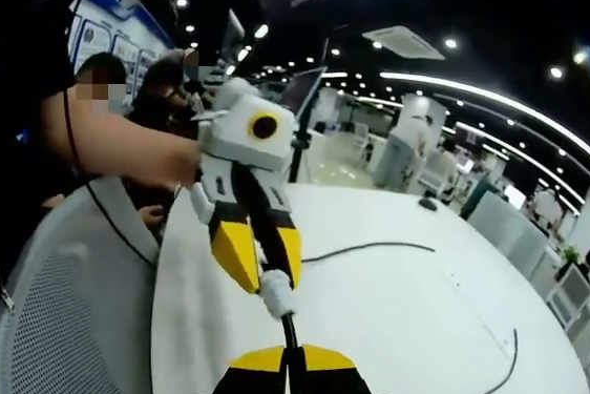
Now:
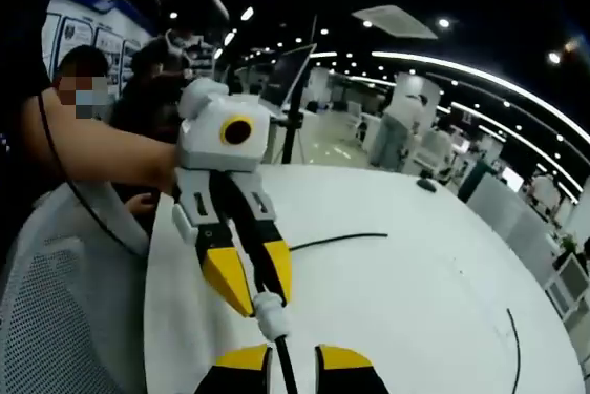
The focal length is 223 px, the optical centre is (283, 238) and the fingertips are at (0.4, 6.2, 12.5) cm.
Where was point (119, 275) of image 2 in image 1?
[127, 279]
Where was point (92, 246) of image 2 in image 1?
[105, 248]
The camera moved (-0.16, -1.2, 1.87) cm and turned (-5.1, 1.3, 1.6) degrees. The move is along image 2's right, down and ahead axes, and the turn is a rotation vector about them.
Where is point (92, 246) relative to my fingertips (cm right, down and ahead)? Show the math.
Match in image 1: (105, 248)
Lens distortion: too large to triangulate
Estimated depth ≈ 20.2 cm
Right of the camera ≈ -23.8 cm
Down from the camera ≈ 1.0 cm
From the fingertips = (right, down, depth) - fingertips = (-23.8, 1.0, 20.2) - (0.4, 6.2, 12.5) = (-24.2, -5.2, 7.7) cm
Would the fingertips close on that exact spot? no
